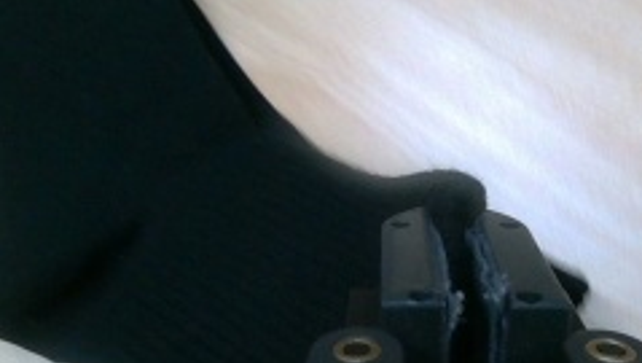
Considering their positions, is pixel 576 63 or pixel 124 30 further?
pixel 124 30

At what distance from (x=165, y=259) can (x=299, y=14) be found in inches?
4.08

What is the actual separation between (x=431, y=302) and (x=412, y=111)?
121 millimetres

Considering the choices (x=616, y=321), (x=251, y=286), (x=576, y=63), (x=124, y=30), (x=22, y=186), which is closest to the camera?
(x=616, y=321)

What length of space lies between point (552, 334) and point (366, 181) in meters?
0.107

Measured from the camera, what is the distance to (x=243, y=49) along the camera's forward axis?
0.721 feet

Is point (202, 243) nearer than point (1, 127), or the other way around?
point (202, 243)

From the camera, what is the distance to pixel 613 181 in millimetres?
159

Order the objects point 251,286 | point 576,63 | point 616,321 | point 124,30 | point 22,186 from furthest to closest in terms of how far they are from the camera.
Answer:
point 124,30 > point 22,186 > point 576,63 > point 251,286 > point 616,321

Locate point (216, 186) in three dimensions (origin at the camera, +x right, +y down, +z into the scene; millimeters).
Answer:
(-31, 2, 184)

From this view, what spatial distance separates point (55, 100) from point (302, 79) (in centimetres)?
8.6

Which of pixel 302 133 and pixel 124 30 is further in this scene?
pixel 124 30

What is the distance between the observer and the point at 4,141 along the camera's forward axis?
0.707 feet

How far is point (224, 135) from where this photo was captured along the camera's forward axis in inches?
7.66

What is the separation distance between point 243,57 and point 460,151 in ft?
0.290

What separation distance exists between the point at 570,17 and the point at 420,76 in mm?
55

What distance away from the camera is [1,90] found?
0.224 meters

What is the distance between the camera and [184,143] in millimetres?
197

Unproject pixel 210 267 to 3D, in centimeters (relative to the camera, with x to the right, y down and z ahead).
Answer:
(-3.1, 2.5, 16.8)

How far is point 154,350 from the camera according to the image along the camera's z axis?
0.152 metres

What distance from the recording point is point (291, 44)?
0.216 metres

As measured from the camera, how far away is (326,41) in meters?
0.212

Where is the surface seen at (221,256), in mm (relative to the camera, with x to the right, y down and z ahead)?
(-28, 22, 169)
